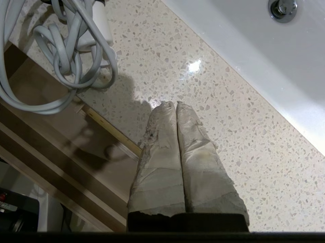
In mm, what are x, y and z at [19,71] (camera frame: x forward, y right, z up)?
(714, -484, 172)

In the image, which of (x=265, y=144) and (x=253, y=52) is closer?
(x=265, y=144)

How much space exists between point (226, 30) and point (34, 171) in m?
0.562

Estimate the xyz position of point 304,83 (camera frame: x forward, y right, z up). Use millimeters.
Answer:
(410, 266, 73)

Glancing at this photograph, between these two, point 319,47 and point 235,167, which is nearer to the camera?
point 235,167

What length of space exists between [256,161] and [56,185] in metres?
0.539

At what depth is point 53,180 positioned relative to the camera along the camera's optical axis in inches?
23.04

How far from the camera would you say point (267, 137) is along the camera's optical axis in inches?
8.72

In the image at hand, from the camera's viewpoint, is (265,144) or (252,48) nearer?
(265,144)

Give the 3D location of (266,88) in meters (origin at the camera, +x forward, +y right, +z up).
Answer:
(0.400, 0.190, 0.059)

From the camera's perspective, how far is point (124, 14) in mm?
212

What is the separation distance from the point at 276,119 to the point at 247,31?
0.769 ft

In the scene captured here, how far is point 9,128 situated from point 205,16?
611 millimetres

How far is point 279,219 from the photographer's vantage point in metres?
0.226

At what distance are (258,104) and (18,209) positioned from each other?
84.5cm

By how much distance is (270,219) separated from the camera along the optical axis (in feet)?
0.737

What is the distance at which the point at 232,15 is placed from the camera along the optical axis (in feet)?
1.261

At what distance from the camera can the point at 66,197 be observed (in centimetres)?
56.9

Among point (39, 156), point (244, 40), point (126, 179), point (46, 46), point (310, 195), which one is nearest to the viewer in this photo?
point (46, 46)

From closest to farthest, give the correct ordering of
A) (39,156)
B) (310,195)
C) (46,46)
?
(46,46) < (310,195) < (39,156)

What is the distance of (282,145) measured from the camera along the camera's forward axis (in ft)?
0.735

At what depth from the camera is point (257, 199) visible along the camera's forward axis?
0.222 m

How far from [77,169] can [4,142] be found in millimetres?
237
